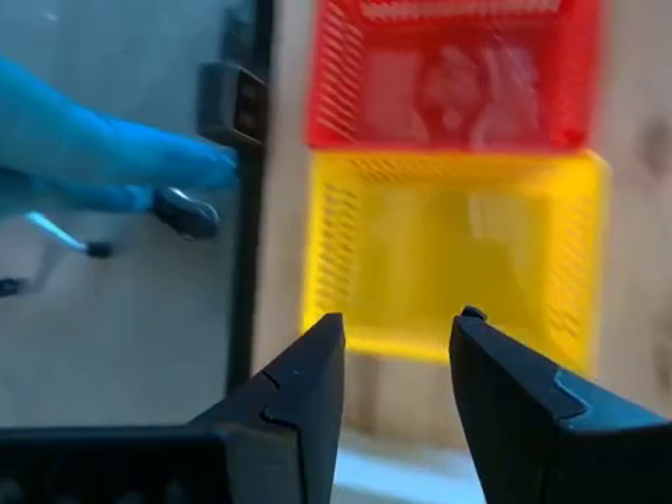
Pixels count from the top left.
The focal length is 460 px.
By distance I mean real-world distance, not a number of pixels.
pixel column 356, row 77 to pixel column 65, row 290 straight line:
1221 mm
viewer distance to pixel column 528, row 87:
268 mm
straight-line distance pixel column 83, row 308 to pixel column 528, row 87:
1264 mm
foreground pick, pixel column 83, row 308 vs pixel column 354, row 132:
Pixel column 354, row 132
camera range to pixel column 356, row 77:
298 mm
